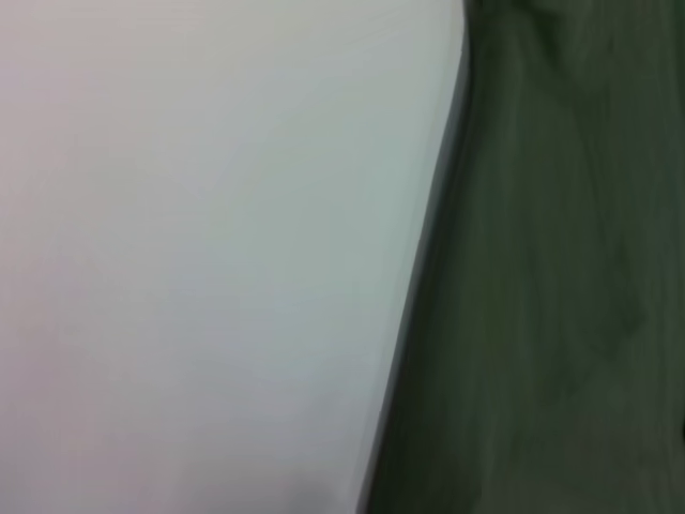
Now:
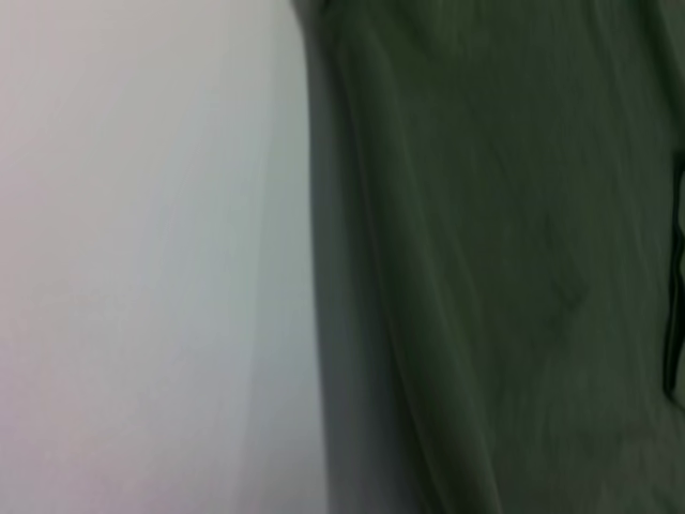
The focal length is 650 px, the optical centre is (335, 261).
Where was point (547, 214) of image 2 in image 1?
[621, 238]
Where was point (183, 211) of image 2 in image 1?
[352, 143]
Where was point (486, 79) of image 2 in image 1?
[594, 102]
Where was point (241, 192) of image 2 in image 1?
[395, 141]
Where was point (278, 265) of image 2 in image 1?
[411, 212]
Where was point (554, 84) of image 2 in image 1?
[646, 123]
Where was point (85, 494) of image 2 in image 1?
[247, 353]
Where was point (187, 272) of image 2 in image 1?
[346, 196]
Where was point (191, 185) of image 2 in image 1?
[361, 123]
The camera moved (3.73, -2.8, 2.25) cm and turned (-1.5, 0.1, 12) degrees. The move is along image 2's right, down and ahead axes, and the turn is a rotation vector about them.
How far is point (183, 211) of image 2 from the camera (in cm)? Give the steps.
In image 1: (352, 143)
Lens distortion: small
Corrected for the turn = (352, 143) rotated by (1.5, -0.1, -12) degrees = (324, 125)
Disparity in x = 324 − 183 = 141 px
Pixels from centre = 324 − 335 = -11 px
Depth = (focal length × move right − pixels from centre × move ahead) ÷ disparity = (650 × 3.73 − (-11) × 2.25) ÷ 141 = (2424.5 − (-24.75)) ÷ 141 = 2449.25 ÷ 141 = 17.4 cm
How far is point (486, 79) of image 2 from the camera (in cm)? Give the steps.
In image 1: (594, 102)
Lens distortion: small
Corrected for the turn = (594, 102) rotated by (1.5, -0.1, -12) degrees = (554, 33)
Disparity in x = 554 − 486 = 68 px
Pixels from centre = 554 − 335 = 219 px
Depth = (focal length × move right − pixels from centre × move ahead) ÷ disparity = (650 × 3.73 − 219 × 2.25) ÷ 68 = (2424.5 − 492.75) ÷ 68 = 1931.75 ÷ 68 = 28.4 cm
